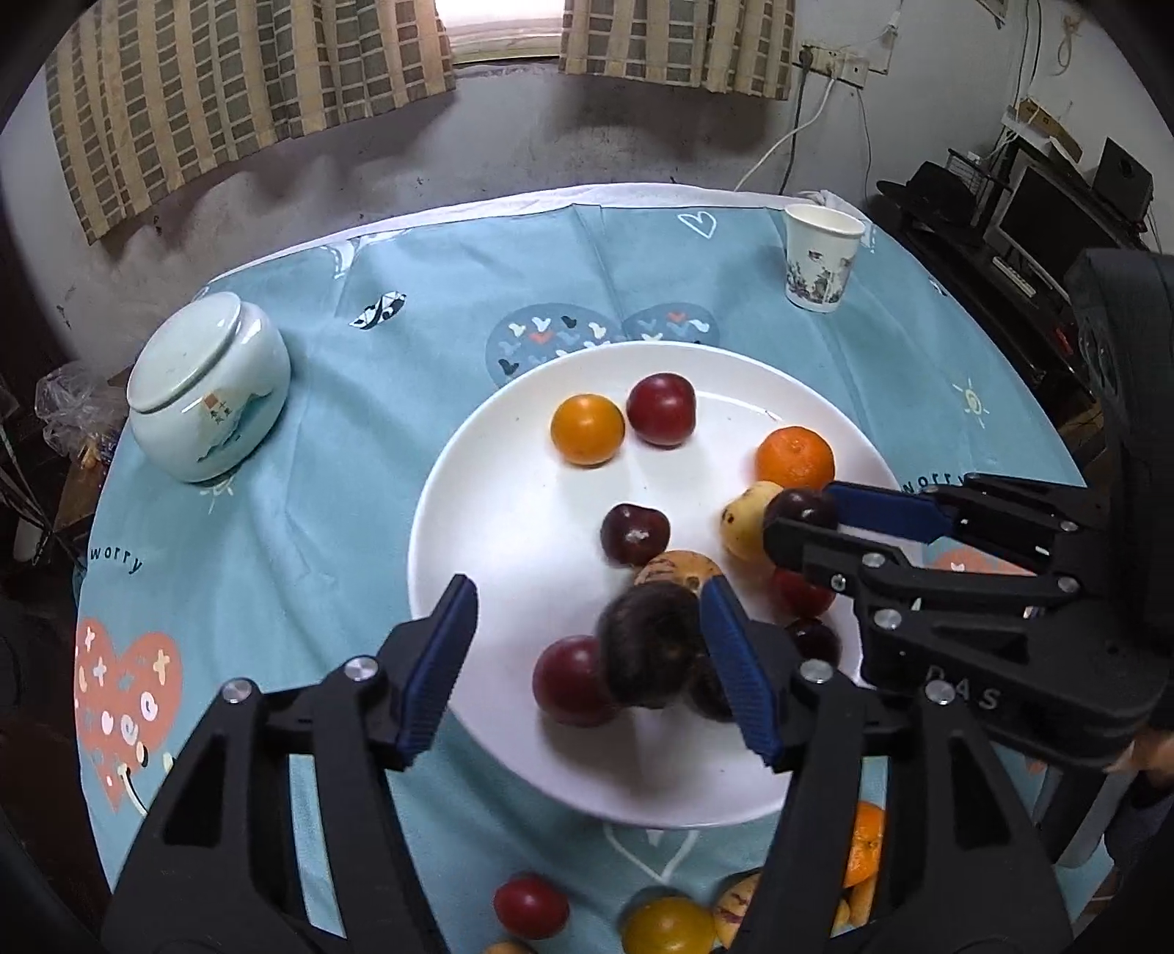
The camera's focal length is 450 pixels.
Q: Horizontally in the photo, is the path from the dark brown round fruit at column 633, row 534 to the paper cup to the right or to the left?
A: right
Q: In the image, is the dark brown round fruit at column 633, row 534 up or down from the paper cup?
A: down
Q: Is the dark brown round fruit at column 633, row 534 thinner than 2 inches in width? Answer yes or no.
A: yes
